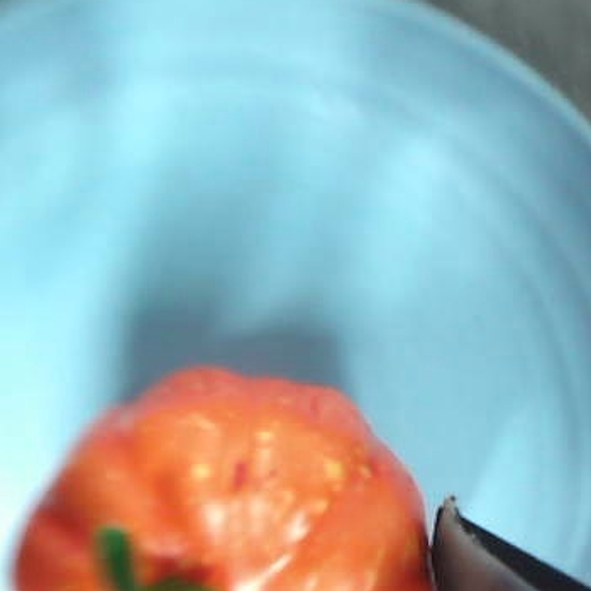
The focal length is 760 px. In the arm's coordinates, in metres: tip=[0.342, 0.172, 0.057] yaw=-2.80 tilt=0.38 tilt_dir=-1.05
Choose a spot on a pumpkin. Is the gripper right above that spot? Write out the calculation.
Pumpkin: pixel (231, 586)
Where the gripper would land: (201, 527)
Error right in the image: about 0.006 m
Error up in the image: about -0.007 m
Image right, in the arm's axes = (cos(yaw), sin(yaw)) = (cos(-2.80), sin(-2.80)) = (-0.942, -0.335)
Image up, in the arm's axes = (-sin(yaw), cos(yaw)) = (0.335, -0.942)
Move = error right * image right + error up * image up = 0.006 * (-0.942, -0.335) + (-0.007) * (0.335, -0.942) = (-0.008, 0.005) m
New position = tip + move = (0.342, 0.172) + (-0.008, 0.005) = (0.334, 0.177) m
Length of the move = sqrt((-0.008)^2 + 0.005^2) = 0.009 m
Lined up (within 0.02 m)? 0.009 < 0.02, so yes
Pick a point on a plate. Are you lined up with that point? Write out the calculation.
Plate: pixel (205, 232)
Where the gripper would land: (201, 527)
Error right in the image: about -0.002 m
Error up in the image: about 0.059 m
Image right, in the arm's axes = (cos(yaw), sin(yaw)) = (cos(-2.80), sin(-2.80)) = (-0.942, -0.335)
Image up, in the arm's axes = (-sin(yaw), cos(yaw)) = (0.335, -0.942)
Move = error right * image right + error up * image up = -0.002 * (-0.942, -0.335) + 0.059 * (0.335, -0.942) = (0.022, -0.055) m
New position = tip + move = (0.342, 0.172) + (0.022, -0.055) = (0.364, 0.117) m
Length of the move = sqrt(0.022^2 + (-0.055)^2) = 0.059 m
Lined up (within 0.02 m)? 0.059 >= 0.02, so no
